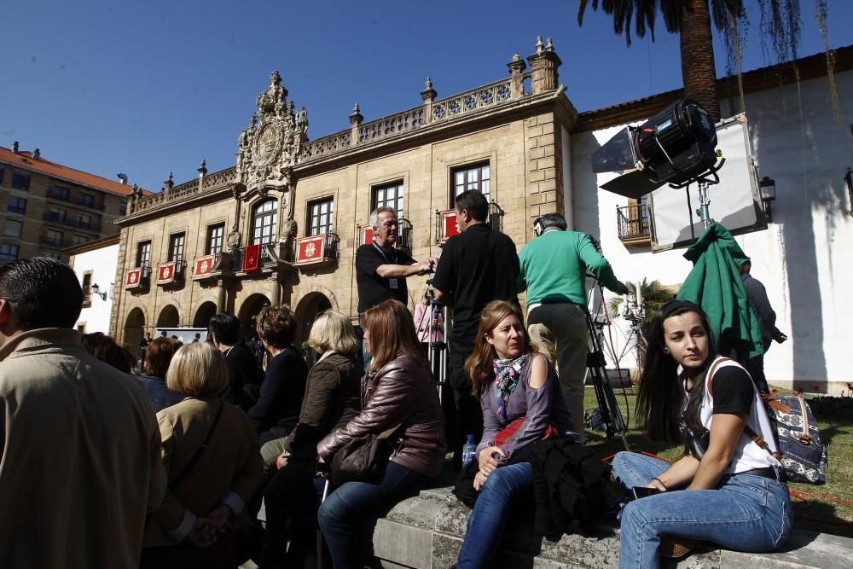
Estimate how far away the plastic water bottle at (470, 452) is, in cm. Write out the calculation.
Endpoints: (469, 433), (465, 467)
Real size ≈ 21.4 cm
Apparent size = √((469 − 465)² + (467 − 433)²) = 34 px
Focal length ≈ 500 px
Distance = focal length × real size / apparent size = 500 × 21.4 / 34 = 314.7 cm
